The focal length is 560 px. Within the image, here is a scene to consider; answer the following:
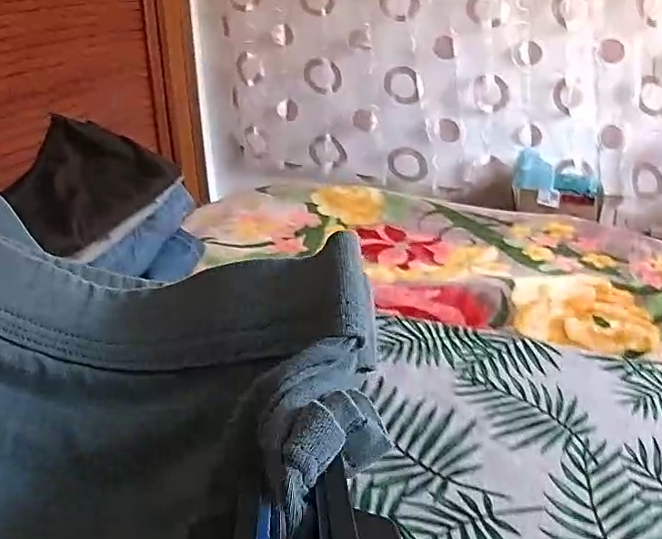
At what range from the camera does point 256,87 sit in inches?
97.18

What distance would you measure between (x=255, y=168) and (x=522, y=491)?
7.947 feet

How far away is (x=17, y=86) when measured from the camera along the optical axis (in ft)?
3.19

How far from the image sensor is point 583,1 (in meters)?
1.82

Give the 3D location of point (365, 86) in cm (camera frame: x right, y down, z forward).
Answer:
(14.4, -74.3, 227.5)

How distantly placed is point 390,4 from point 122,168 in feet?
6.13

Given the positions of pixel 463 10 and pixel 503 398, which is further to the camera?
pixel 463 10

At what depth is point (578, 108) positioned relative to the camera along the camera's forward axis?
200.5 centimetres

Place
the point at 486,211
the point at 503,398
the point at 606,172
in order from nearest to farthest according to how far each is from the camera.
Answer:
the point at 503,398, the point at 486,211, the point at 606,172

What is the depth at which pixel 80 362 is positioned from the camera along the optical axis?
0.17 meters

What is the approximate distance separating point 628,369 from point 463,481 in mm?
202

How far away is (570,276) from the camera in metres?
1.26

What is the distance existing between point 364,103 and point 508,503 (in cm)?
214.7

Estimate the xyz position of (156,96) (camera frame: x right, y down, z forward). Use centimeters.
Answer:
(-43.6, -45.1, 139.5)

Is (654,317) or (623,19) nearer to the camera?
(654,317)

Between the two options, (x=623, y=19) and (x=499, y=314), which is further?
(x=623, y=19)

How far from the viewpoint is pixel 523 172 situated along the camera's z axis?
209.3 centimetres

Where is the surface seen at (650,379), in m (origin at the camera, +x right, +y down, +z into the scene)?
(0.268, 0.083, 0.424)

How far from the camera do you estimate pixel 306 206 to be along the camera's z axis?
1.56 meters

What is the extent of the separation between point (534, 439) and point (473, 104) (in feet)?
6.48

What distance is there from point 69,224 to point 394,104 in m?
1.96

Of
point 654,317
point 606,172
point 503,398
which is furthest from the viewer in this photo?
point 606,172

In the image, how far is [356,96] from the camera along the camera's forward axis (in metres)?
2.31
